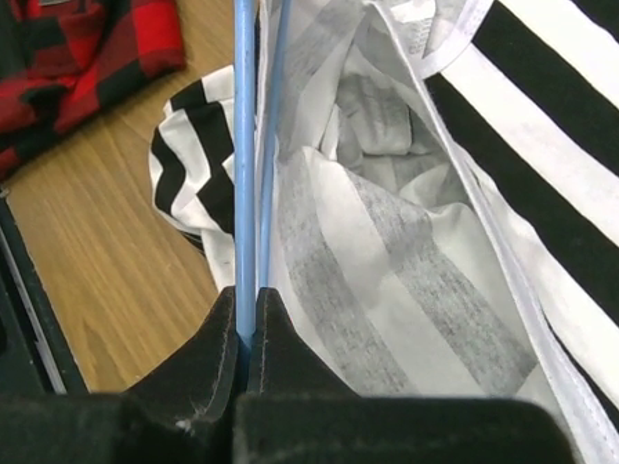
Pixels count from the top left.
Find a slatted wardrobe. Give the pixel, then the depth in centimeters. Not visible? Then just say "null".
null
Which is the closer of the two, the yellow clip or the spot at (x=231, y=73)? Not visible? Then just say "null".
null
